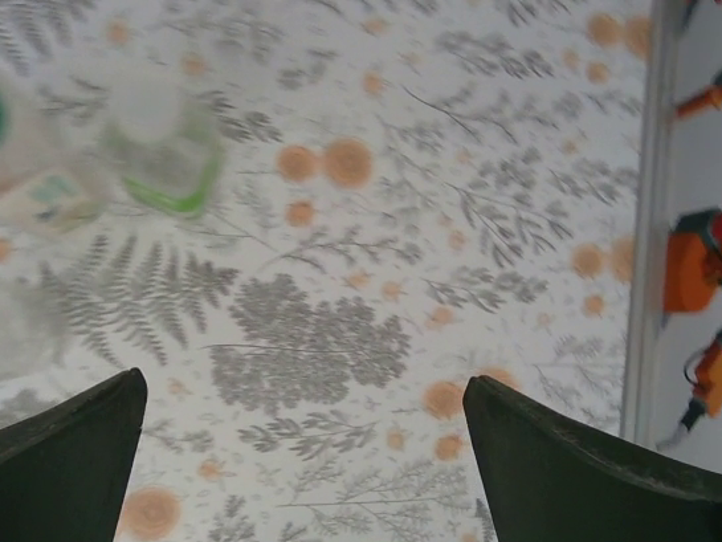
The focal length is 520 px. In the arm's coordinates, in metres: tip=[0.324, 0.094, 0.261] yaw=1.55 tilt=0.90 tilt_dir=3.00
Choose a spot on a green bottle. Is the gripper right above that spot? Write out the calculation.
Green bottle: at (162, 149)
Where the gripper would land: (261, 350)
Offset right in the image ≈ -0.056 m
Offset up in the image ≈ 0.104 m
Image right, in the arm's axes = (cos(yaw), sin(yaw)) = (cos(1.55), sin(1.55)) = (0.021, 1.000)
Image up, in the arm's axes = (-sin(yaw), cos(yaw)) = (-1.000, 0.021)
Move = offset right * image right + offset up * image up = -0.056 * (0.021, 1.000) + 0.104 * (-1.000, 0.021) = (-0.105, -0.054) m
Goal = tip + move = (0.324, 0.094) + (-0.105, -0.054) = (0.219, 0.040) m
Length of the move = sqrt((-0.105)^2 + (-0.054)^2) = 0.118 m
Lined up (within 0.02 m)? 0.118 >= 0.02, so no
